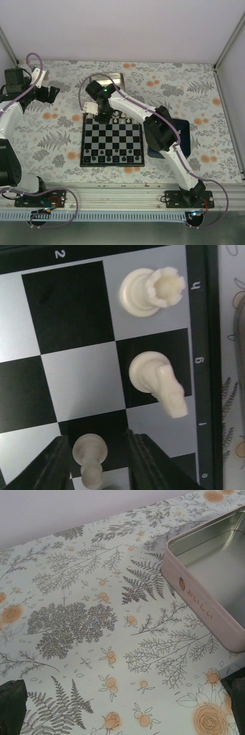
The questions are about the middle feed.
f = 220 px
You're looking through the wrist camera. How would you move to aim straight at the white knight at [160, 380]? Round it. -> 2 cm right, then 4 cm up
The white knight at [160, 380] — depth? Round it. -> 7 cm
Is the white rook at [149, 290] positioned less than 10 cm from the arm's fingertips? -> yes
Please report the distance between the lens and the white pawn at [88, 450]. Round it. -> 10 cm
